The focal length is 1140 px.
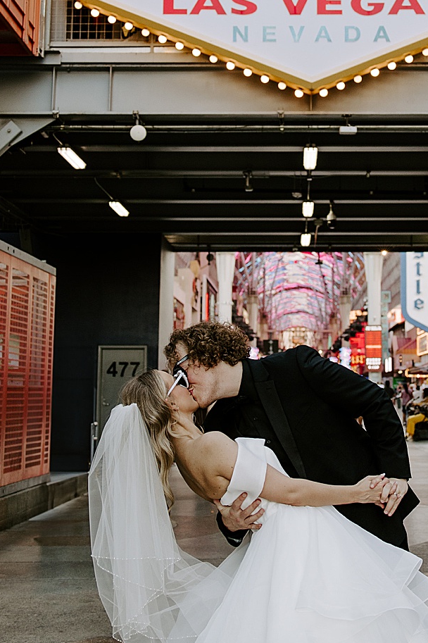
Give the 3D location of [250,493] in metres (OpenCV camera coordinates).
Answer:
(0.13, 0.58, 4.02)

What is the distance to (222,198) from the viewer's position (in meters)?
21.5

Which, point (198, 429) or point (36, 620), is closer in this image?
point (198, 429)

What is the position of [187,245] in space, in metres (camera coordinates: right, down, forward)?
(-0.61, -1.80, 26.69)

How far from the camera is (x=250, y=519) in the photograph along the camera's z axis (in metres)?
4.01

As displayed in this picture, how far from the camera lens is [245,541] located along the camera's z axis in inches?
171

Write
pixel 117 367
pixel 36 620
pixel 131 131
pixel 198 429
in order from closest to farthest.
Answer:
1. pixel 198 429
2. pixel 36 620
3. pixel 131 131
4. pixel 117 367

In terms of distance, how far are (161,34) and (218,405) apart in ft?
31.3

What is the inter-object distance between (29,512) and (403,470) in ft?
38.8

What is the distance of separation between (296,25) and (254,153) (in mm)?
4259

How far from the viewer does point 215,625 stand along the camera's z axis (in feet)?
13.1

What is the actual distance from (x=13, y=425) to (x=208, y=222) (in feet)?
34.6

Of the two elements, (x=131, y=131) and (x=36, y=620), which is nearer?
(x=36, y=620)

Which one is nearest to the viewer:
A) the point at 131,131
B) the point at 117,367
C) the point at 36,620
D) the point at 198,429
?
the point at 198,429

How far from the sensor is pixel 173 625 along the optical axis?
4582 millimetres

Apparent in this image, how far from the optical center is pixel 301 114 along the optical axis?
1364cm

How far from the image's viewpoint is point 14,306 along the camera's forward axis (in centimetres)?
1467

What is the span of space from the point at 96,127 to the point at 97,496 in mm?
10464

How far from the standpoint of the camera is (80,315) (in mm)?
25113

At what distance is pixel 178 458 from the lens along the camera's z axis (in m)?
4.18

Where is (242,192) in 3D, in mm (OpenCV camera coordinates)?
(539, -2443, 21408)

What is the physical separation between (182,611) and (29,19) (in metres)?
10.2
